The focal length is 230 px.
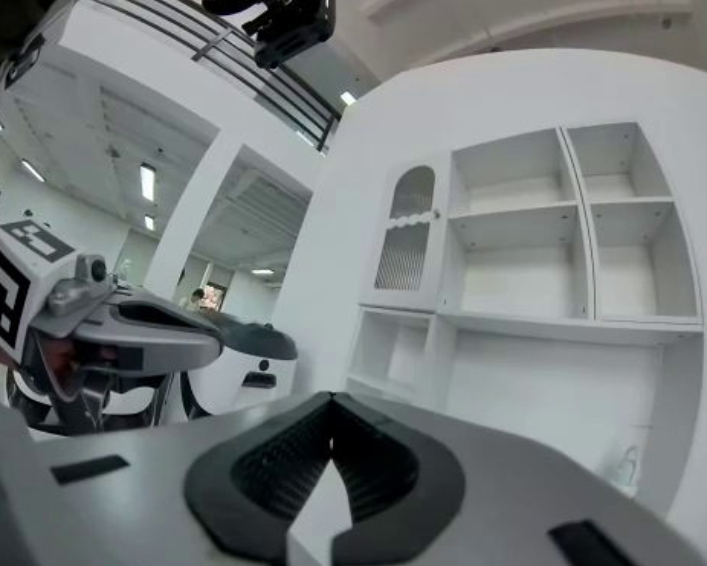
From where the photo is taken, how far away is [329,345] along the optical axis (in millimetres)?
1255

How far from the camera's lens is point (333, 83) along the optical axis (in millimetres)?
3113

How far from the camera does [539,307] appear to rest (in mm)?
660

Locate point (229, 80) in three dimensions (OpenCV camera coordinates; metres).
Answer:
(-1.166, -1.982, 1.601)

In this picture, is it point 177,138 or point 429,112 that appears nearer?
point 429,112

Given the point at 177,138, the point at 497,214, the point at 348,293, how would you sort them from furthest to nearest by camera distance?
the point at 177,138
the point at 348,293
the point at 497,214

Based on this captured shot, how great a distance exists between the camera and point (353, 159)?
1.79 metres

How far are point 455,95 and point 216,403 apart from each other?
7.244 feet

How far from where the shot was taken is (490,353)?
2.386 ft

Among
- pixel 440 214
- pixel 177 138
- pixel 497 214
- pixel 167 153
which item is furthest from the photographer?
pixel 167 153

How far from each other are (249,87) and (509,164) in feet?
8.05

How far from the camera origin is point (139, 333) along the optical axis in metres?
0.12

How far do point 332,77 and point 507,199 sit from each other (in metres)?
3.84

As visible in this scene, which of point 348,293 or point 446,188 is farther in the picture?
point 348,293

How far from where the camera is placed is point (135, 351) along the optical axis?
11.0 cm

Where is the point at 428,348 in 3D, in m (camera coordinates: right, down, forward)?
(0.217, 0.189, 0.639)

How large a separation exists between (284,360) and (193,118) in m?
1.90

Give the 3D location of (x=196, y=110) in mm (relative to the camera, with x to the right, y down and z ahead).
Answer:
(-1158, -1303, 1250)

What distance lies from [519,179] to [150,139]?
3.42 m

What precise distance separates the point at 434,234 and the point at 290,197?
2196 millimetres

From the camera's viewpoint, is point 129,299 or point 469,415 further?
point 469,415

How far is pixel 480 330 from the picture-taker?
74.4cm

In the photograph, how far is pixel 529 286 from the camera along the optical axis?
70.3cm
